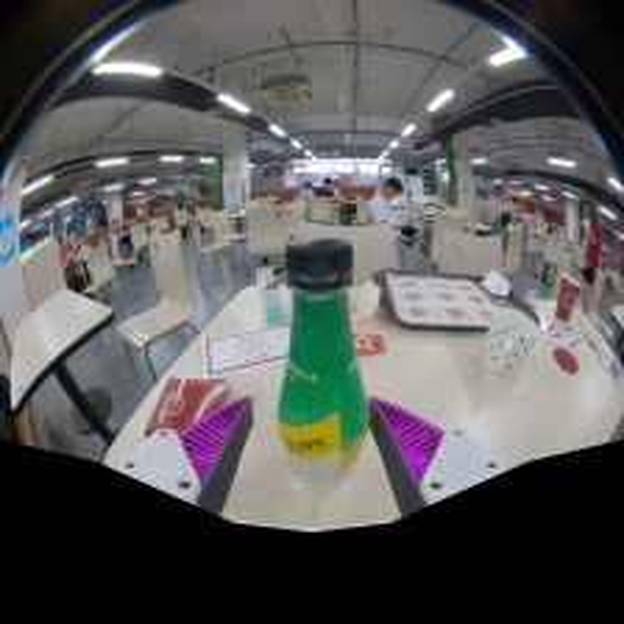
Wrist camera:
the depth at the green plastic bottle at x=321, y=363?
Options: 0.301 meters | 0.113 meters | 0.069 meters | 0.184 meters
0.113 meters
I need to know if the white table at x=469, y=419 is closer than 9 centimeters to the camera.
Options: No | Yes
No
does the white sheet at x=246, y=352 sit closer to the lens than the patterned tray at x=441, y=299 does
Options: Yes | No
Yes
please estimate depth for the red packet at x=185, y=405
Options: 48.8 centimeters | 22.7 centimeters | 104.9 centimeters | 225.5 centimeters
22.7 centimeters
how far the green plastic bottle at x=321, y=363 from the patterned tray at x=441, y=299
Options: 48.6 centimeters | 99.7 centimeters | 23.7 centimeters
48.6 centimeters
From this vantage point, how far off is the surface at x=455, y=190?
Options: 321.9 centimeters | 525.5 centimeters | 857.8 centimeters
525.5 centimeters
